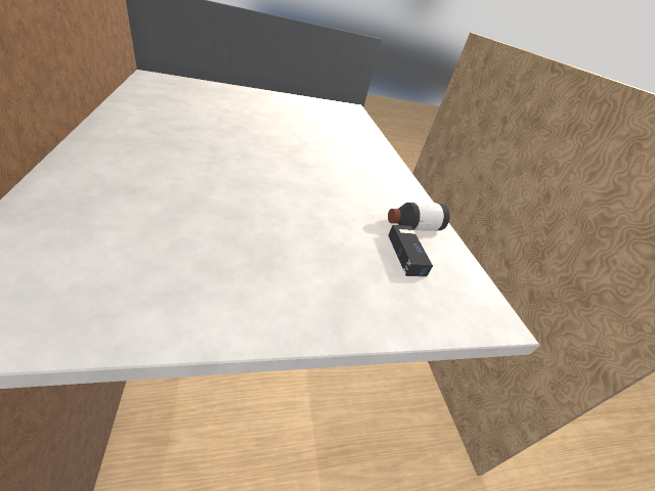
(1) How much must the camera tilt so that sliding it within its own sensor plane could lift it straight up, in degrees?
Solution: 39°
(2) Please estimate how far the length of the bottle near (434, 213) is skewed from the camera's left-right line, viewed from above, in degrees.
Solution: 14°
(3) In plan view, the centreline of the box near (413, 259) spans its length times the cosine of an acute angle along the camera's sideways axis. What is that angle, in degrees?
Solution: 82°
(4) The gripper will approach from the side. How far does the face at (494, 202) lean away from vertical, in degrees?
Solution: 0°
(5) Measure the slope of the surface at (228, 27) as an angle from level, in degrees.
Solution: 90°
